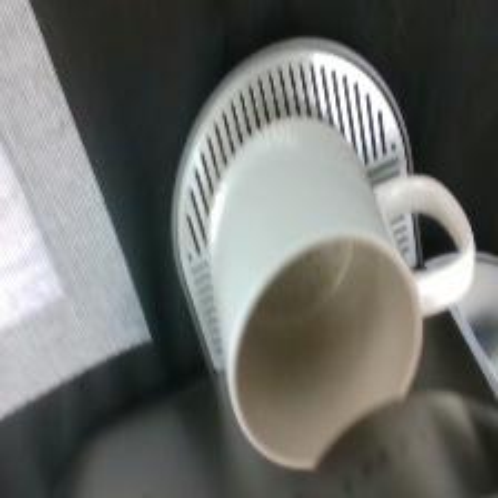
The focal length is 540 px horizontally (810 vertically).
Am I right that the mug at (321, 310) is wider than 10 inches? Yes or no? No
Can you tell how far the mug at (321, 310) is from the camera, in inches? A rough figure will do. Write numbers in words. Thirteen inches
